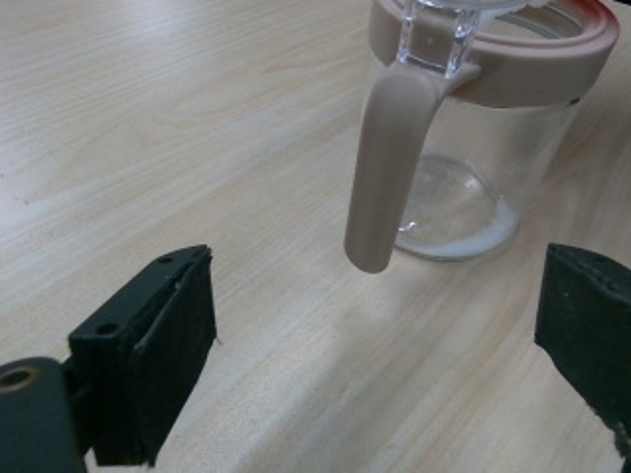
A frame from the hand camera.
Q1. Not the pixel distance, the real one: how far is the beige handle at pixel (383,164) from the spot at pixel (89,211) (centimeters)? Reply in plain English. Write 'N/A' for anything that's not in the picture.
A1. The Euclidean distance from the beige handle at pixel (383,164) to the spot at pixel (89,211) measures 14.1 cm.

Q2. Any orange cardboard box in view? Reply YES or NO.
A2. NO

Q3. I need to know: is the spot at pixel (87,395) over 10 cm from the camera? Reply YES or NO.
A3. NO

